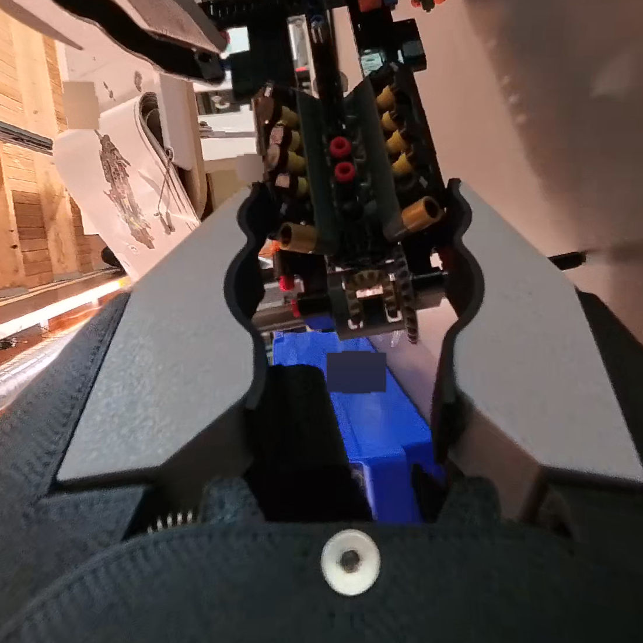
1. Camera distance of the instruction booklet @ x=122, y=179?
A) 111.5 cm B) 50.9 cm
B)
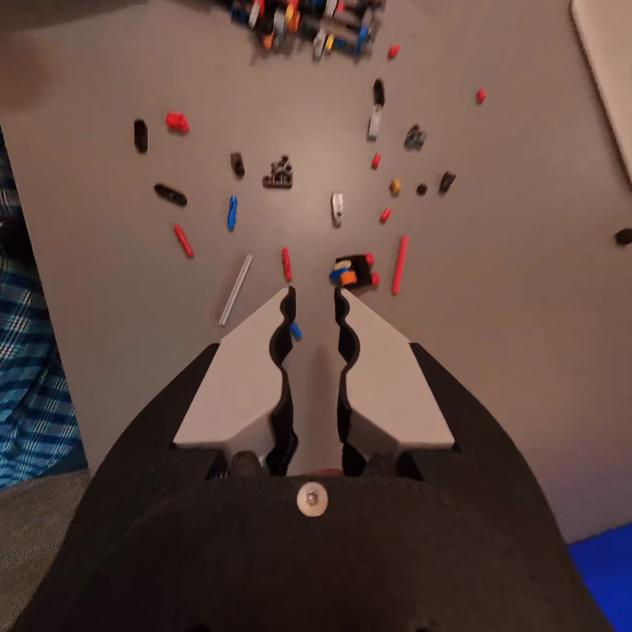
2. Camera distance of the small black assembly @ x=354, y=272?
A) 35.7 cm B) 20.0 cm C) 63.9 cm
B)
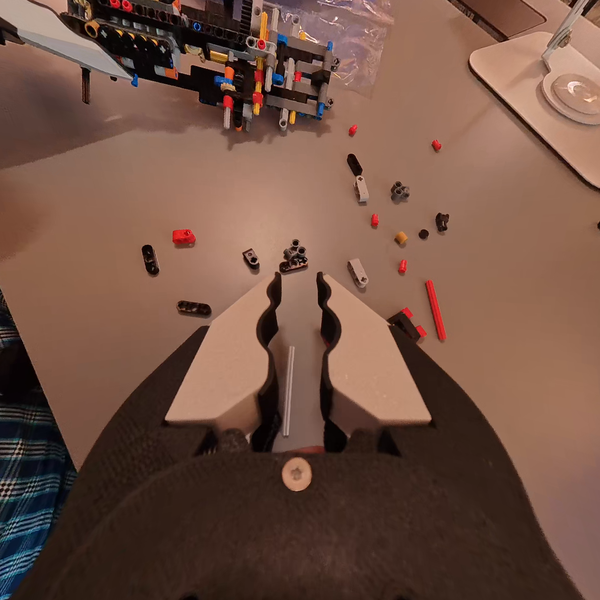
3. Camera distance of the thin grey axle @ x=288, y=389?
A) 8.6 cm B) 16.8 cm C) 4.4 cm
B)
